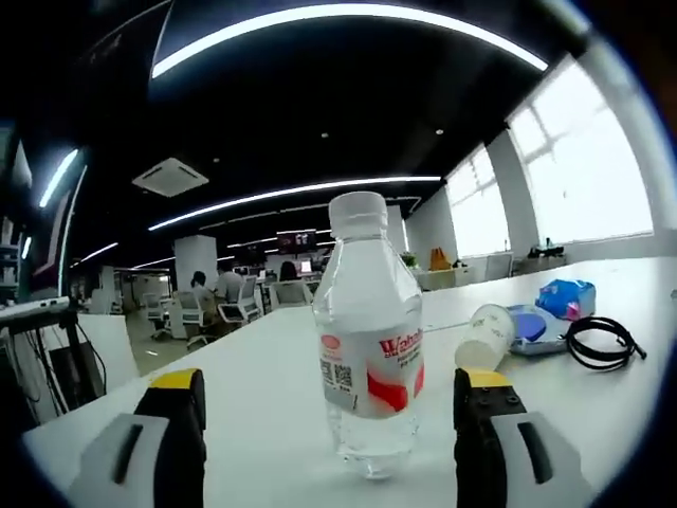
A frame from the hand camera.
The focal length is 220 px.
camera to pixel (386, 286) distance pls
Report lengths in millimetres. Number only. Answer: 107
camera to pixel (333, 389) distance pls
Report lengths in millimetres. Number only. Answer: 109
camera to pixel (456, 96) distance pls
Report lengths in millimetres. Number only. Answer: 2057
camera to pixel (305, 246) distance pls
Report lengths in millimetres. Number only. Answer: 5113
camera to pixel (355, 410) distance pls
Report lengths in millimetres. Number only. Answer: 100
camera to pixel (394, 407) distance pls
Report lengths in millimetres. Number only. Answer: 96
